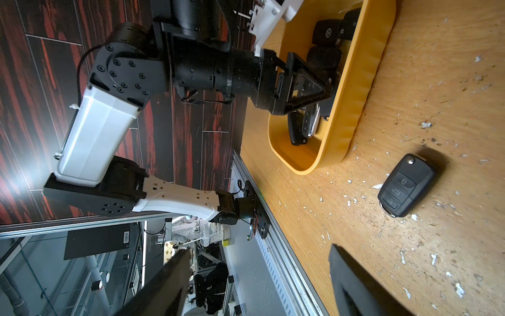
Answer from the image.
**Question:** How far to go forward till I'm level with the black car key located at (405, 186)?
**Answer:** 8.7 centimetres.

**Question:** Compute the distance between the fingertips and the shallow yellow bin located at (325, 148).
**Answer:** 16.2 centimetres.

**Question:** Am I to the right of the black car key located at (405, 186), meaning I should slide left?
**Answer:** No.

